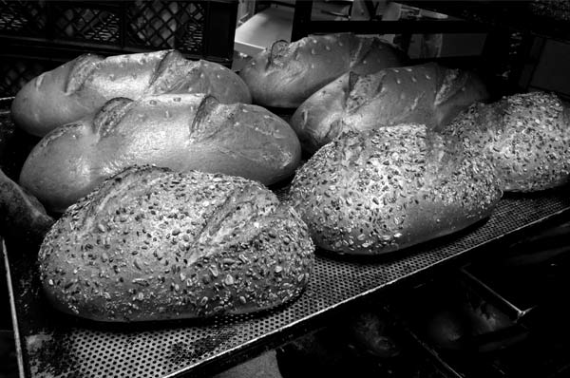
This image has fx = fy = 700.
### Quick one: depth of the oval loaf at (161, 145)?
27.4 in from the camera.

